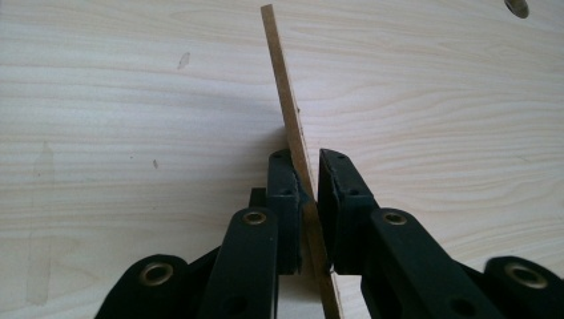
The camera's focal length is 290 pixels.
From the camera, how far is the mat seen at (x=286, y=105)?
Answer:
about 0.102 meters
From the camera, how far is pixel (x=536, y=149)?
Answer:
about 0.329 meters
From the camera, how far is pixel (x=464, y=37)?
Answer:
about 0.339 meters
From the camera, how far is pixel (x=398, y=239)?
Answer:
about 0.065 meters
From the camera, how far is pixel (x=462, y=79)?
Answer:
about 0.317 meters
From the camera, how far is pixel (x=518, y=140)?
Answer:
about 0.322 meters
